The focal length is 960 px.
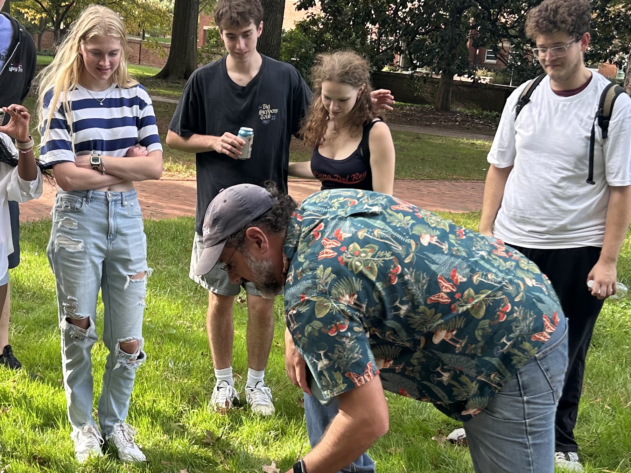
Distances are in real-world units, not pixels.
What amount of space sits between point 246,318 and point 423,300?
416 cm

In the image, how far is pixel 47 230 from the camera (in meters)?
9.41

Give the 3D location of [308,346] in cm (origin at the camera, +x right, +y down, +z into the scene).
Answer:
(-2, 30, 257)

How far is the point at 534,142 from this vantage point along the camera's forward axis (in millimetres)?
5148

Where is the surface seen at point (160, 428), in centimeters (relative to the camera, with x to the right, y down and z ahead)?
(-87, 108, 527)

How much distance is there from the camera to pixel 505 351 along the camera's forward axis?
9.44 ft

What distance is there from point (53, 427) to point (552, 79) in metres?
3.23

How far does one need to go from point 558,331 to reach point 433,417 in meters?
3.02

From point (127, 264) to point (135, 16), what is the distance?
3150 cm

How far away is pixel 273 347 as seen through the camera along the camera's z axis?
22.1 ft

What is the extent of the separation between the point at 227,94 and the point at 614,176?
2062 mm

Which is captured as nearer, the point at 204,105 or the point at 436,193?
the point at 204,105

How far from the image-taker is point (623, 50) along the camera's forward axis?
2680 cm

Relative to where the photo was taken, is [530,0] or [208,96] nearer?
[208,96]

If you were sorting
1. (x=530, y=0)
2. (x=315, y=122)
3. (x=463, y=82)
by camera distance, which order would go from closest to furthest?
(x=315, y=122), (x=530, y=0), (x=463, y=82)

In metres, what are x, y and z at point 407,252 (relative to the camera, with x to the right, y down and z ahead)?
(0.25, 0.05, 2.72)

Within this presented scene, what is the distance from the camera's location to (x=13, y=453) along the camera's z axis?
188 inches

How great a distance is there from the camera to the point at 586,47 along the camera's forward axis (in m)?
4.81

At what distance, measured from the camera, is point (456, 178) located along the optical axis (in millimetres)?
16943

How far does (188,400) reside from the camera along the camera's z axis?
5.72 m

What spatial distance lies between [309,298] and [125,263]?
220 cm

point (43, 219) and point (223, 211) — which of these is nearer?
point (223, 211)

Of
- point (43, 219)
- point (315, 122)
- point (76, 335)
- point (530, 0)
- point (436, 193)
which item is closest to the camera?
point (76, 335)
